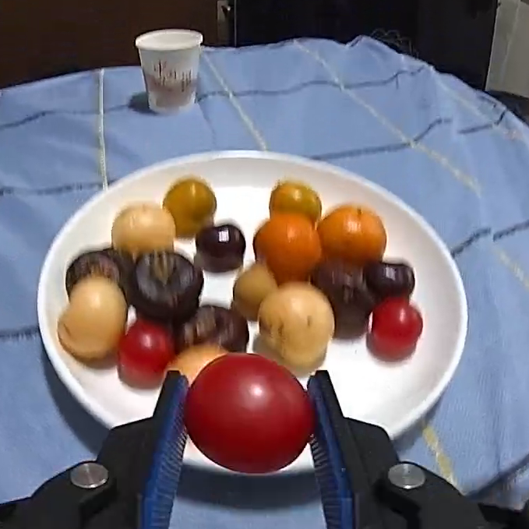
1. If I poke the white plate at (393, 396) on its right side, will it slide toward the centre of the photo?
yes
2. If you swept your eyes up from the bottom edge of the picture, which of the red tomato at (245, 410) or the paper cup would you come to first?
the red tomato
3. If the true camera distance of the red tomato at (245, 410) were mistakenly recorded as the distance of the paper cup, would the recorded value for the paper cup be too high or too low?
too low
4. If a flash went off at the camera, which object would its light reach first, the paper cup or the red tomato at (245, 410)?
the red tomato
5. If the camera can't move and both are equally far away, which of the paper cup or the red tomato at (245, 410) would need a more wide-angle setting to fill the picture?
the paper cup
